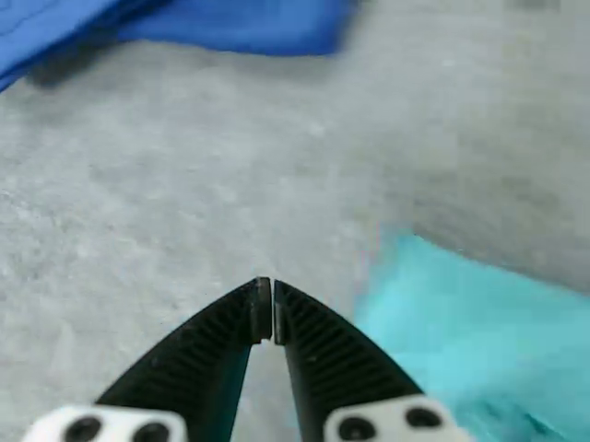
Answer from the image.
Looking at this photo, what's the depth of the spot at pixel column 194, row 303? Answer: 21.3 cm
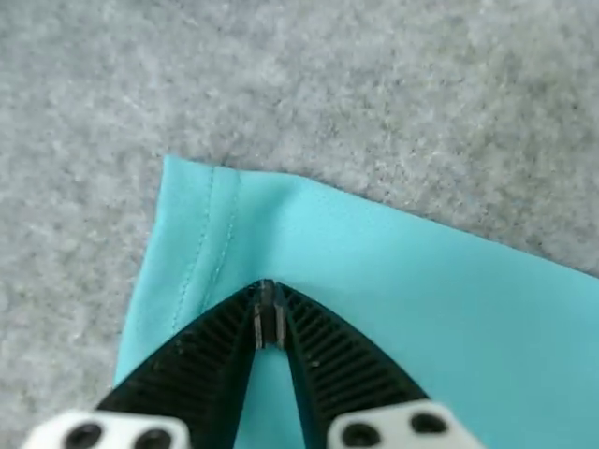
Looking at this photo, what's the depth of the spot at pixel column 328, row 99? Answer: 12.0 cm
